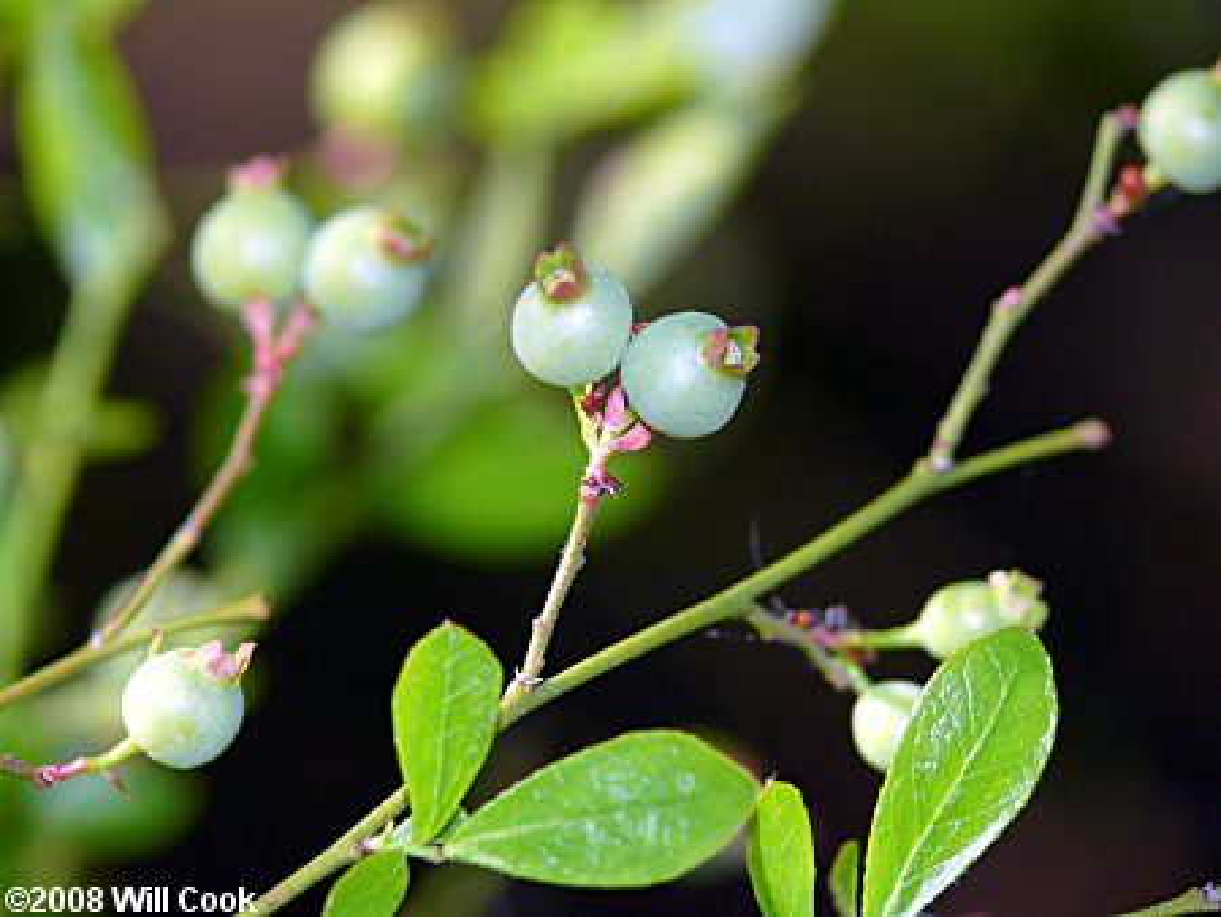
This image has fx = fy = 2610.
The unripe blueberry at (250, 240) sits 6.6 in from the camera.
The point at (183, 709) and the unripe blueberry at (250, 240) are 1.9 in apart.
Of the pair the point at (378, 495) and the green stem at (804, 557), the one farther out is the point at (378, 495).
